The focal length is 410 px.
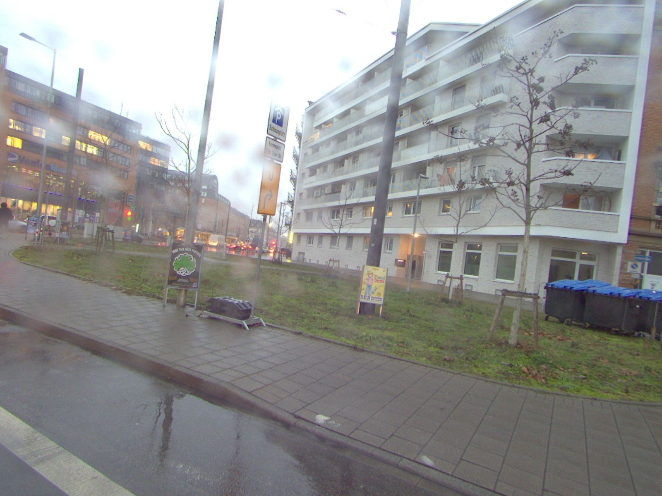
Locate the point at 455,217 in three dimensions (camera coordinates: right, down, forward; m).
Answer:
(9.12, -2.17, 30.76)

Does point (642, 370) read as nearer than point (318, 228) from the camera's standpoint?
Yes

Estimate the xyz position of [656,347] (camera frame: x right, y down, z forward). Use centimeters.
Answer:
(872, 260, 1146)

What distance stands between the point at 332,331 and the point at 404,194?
29342 millimetres

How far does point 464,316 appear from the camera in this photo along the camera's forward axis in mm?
12203

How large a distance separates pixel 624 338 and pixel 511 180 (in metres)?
8.07

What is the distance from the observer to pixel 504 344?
8.15m

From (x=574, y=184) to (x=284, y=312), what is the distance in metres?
5.93

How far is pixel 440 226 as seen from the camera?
31.9 m

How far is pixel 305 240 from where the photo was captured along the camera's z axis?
2215 inches

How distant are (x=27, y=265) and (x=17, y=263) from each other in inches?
21.1

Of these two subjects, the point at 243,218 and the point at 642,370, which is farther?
the point at 642,370

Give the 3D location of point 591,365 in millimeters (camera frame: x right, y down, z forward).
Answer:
(4619, 2013, 7513)

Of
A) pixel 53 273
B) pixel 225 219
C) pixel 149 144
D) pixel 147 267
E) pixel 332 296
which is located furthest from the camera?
pixel 149 144

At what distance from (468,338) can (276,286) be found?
7.67 m

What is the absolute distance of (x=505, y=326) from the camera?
11.1 m

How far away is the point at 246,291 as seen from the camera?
12248 mm

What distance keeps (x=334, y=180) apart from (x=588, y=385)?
42641 mm

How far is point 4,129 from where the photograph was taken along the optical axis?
73.3 m

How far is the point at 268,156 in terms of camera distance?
22.7 ft

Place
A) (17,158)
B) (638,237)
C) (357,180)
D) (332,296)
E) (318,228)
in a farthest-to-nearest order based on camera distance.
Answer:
(17,158), (318,228), (357,180), (638,237), (332,296)

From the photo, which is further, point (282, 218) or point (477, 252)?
point (477, 252)

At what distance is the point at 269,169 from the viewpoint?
6980 mm
